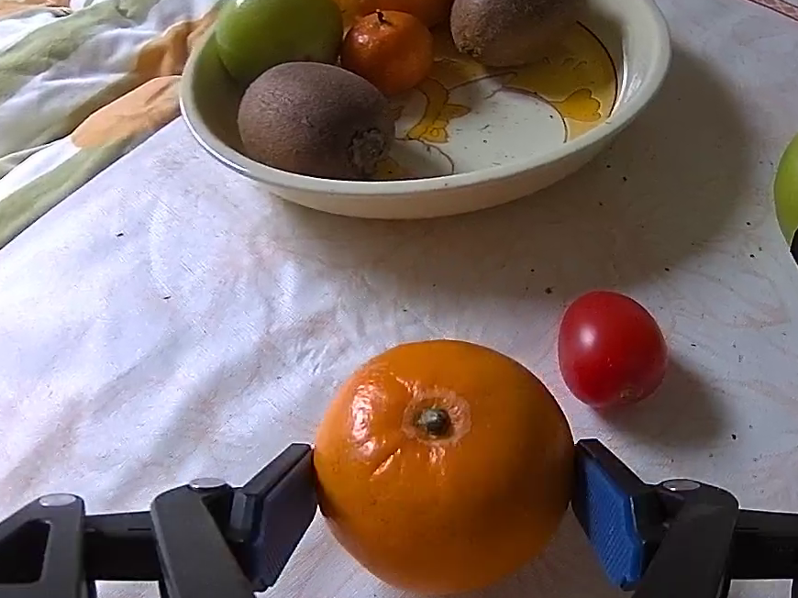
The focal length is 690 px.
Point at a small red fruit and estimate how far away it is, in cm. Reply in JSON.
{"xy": [611, 342], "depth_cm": 17.7}
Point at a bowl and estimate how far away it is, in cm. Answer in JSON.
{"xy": [483, 135], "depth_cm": 25.8}
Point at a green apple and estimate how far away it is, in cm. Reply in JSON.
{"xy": [274, 18], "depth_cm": 25.7}
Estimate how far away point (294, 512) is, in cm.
12.3
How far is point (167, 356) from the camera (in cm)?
21.6
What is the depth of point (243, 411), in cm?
20.0
